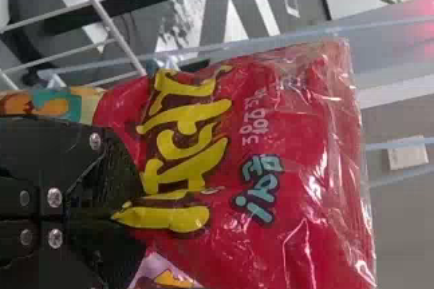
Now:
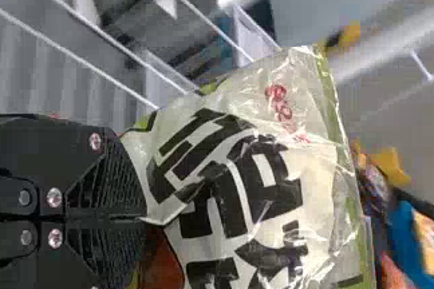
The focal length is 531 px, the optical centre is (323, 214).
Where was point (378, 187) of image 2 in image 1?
out of view
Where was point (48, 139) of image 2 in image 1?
on the gripper
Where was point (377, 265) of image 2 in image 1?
out of view
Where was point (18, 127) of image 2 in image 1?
on the gripper
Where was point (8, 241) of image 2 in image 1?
on the gripper
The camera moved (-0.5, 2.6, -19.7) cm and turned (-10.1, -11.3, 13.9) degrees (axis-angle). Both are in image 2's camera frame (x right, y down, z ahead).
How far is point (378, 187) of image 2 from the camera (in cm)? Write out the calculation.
Match in image 1: out of view, so can't triangulate
Depth ≈ 143.9 cm
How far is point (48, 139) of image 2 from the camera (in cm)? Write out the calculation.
Match in image 1: it moves with the camera, so can't triangulate
Depth ≈ 12.5 cm
